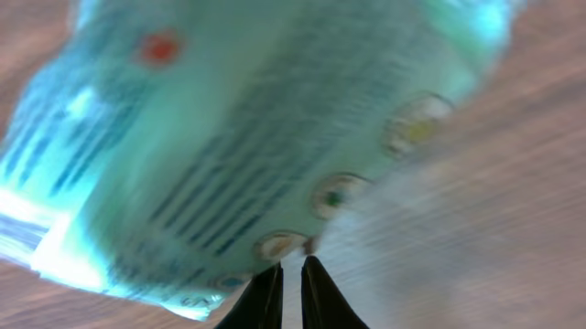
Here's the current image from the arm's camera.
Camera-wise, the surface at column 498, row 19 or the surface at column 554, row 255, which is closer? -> surface at column 498, row 19
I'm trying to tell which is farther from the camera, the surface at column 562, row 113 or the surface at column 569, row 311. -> surface at column 569, row 311
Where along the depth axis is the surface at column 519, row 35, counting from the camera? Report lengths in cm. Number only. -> 7.4
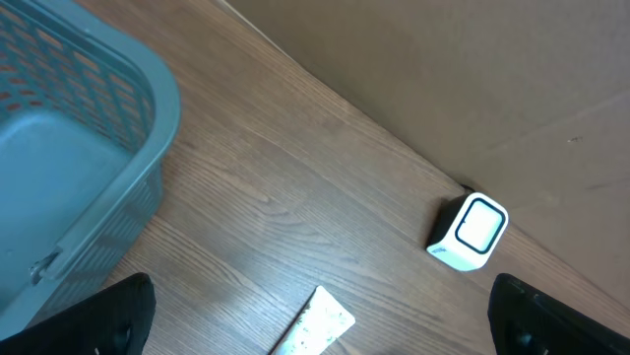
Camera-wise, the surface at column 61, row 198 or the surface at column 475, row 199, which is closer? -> surface at column 61, row 198
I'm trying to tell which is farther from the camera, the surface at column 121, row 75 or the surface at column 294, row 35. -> surface at column 294, row 35
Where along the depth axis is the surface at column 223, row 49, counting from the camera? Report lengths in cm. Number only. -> 59.8
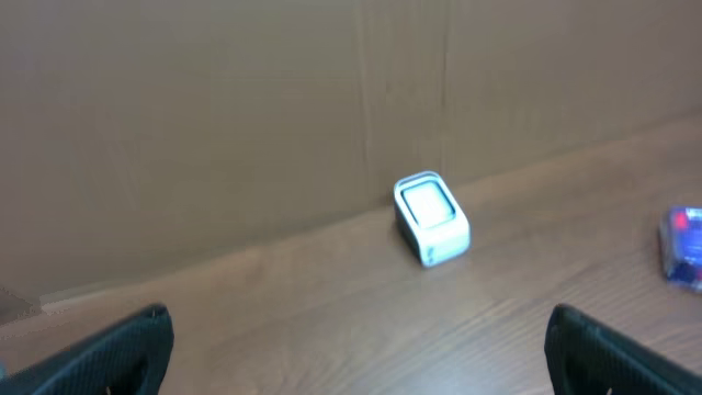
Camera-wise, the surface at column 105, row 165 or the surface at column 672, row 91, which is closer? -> surface at column 105, row 165
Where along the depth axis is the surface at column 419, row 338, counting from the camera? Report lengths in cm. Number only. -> 49.7
